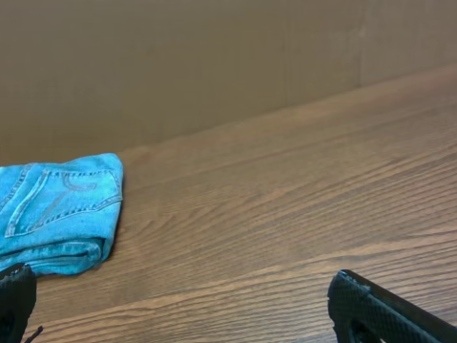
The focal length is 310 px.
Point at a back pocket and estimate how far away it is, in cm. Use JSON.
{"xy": [71, 193], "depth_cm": 42.1}
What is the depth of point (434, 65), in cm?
59.4
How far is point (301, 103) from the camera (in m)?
0.607
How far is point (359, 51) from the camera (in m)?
0.569
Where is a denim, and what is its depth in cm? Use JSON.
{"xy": [32, 215], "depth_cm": 39.8}
